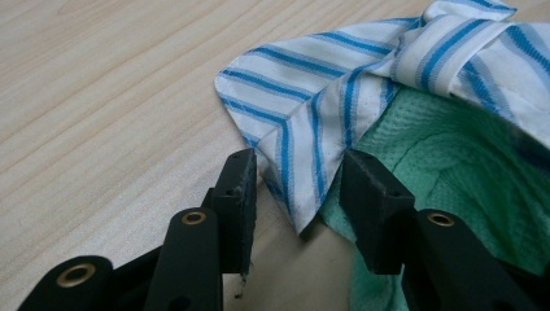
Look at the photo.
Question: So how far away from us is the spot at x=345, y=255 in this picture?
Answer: about 106mm

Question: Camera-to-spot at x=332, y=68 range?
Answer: about 119mm

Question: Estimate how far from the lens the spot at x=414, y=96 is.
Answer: about 91mm

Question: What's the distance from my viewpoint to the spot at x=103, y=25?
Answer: about 146mm

